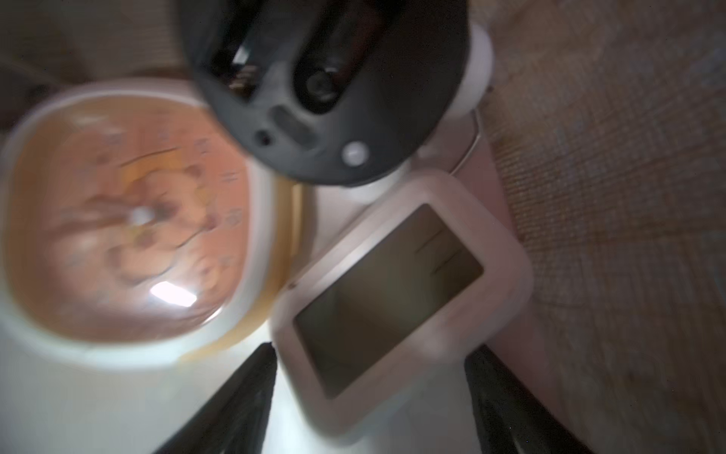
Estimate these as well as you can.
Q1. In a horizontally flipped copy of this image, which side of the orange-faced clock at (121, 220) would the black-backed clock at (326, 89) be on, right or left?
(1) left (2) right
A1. (1) left

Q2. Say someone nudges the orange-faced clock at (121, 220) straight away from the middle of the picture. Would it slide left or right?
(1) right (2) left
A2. (2) left

